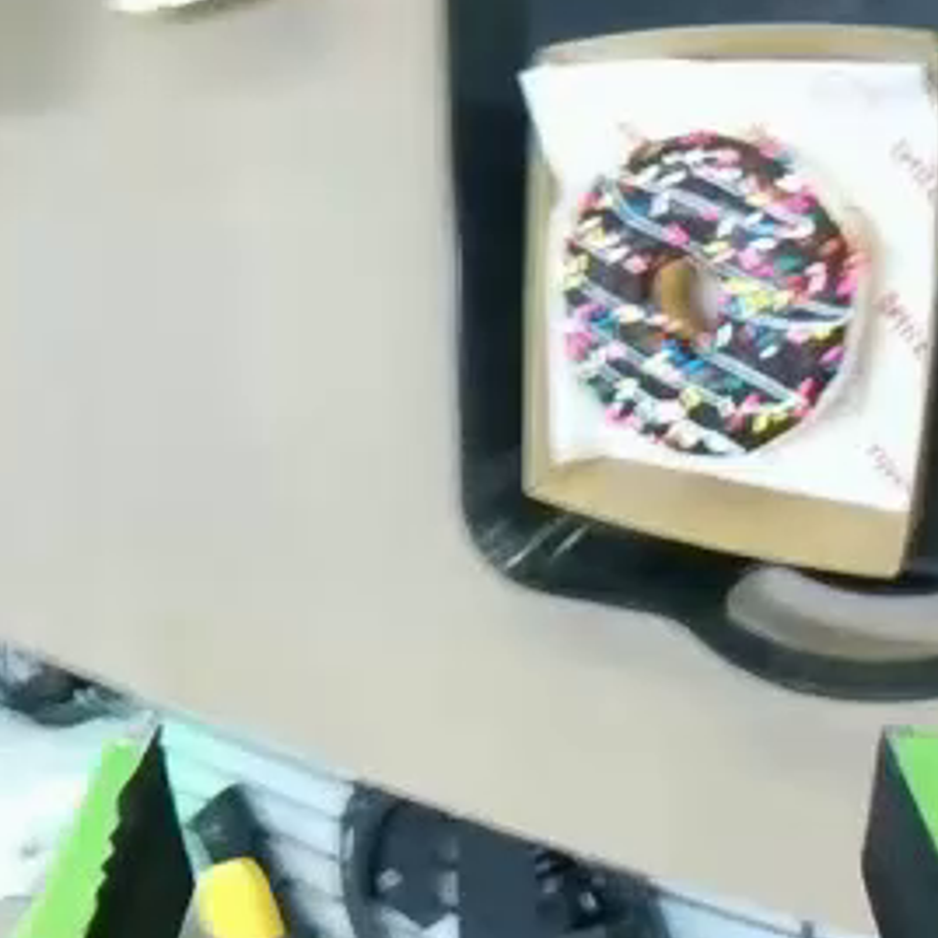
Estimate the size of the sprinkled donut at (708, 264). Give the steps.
Real size ≈ 8.9 cm
Edges: (615, 173), (799, 421)
Apparent size = √((799 - 615)² + (421 - 173)²) = 309 px
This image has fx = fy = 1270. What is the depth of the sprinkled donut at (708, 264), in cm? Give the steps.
Depth = focal length · real size / apparent size = 1270 · 8.9 / 309 = 36.6 cm
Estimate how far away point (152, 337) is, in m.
0.605
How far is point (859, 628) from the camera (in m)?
0.371
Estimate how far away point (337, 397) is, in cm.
52.2
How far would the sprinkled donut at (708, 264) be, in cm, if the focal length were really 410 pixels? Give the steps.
Depth = focal length · real size / apparent size = 410 · 8.9 / 309 = 11.8 cm
